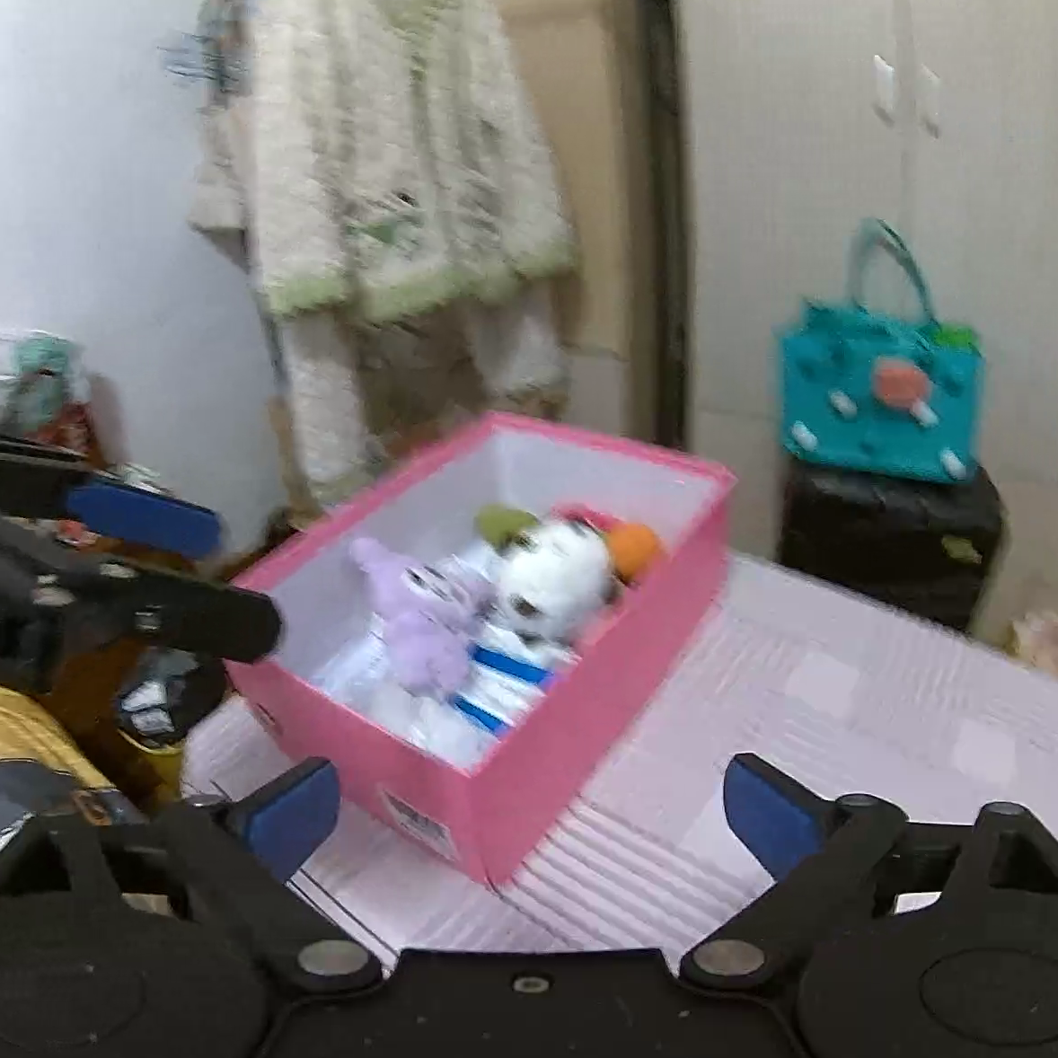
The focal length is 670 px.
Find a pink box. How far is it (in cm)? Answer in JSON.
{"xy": [483, 816], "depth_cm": 28.1}
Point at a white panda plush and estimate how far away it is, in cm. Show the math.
Location: (552, 573)
Endpoints: (551, 643), (555, 518)
Size in pixels = √((555 − 551)² + (643 − 518)²) = 125 px
True size ≈ 8.0 cm
Depth = focal length × true size / size in pixels = 670 × 8.0 / 125 = 42.9 cm
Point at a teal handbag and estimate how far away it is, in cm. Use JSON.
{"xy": [877, 391], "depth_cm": 78.1}
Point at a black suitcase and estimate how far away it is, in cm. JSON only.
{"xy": [907, 545], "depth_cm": 86.1}
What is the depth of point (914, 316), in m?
0.849
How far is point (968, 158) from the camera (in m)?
0.645
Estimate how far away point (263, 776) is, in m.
0.400
